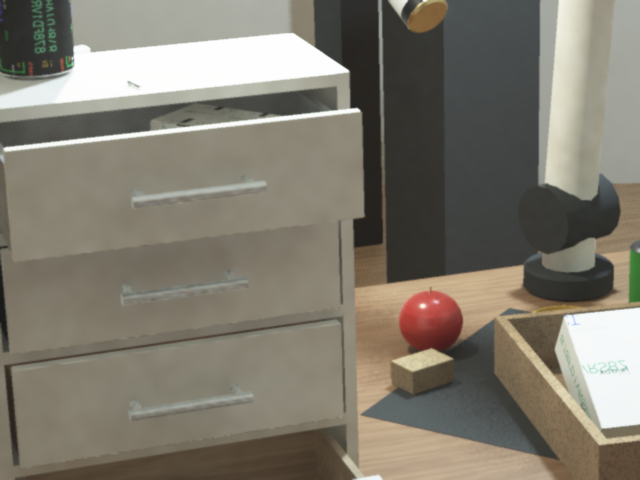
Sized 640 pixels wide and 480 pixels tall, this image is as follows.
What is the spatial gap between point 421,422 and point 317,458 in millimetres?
251

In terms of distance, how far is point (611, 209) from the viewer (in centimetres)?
252.0

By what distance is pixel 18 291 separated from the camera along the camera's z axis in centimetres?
171.5

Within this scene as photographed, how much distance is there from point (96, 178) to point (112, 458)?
0.33m

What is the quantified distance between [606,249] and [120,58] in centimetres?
311.3

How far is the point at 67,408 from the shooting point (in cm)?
176.6

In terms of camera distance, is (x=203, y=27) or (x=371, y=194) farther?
(x=203, y=27)

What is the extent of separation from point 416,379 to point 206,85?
630 mm

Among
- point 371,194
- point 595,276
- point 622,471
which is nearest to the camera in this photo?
point 622,471

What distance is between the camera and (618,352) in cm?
206.3

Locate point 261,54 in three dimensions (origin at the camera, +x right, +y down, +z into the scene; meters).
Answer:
(-0.058, -0.185, 1.845)

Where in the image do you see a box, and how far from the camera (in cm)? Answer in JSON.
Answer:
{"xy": [422, 371], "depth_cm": 223.3}

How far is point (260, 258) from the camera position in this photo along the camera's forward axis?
1.78 m

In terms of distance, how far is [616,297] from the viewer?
8.293 feet

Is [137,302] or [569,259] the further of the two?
[569,259]

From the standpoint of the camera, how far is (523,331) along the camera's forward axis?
7.432 feet

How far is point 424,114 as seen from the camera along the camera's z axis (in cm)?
354.0

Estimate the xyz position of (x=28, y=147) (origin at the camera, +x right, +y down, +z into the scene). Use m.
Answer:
(-0.252, -0.080, 1.600)
